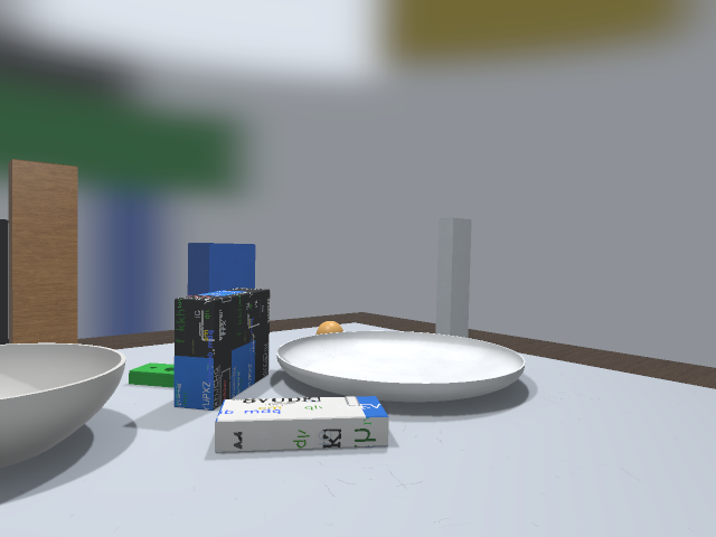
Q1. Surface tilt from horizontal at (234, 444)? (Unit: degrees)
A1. 90

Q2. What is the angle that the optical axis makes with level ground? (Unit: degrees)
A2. 2

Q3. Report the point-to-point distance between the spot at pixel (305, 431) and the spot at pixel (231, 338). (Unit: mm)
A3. 137

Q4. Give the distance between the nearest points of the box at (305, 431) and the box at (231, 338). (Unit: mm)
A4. 41

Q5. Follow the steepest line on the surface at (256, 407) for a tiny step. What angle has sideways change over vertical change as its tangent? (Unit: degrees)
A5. 90

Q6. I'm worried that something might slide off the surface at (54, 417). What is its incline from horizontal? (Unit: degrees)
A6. 61

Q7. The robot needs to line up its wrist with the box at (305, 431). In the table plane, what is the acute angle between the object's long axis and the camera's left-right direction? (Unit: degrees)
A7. 8

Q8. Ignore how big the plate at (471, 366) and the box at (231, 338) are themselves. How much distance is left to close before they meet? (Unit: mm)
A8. 9

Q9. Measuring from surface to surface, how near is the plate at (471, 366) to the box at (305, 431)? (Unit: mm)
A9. 20

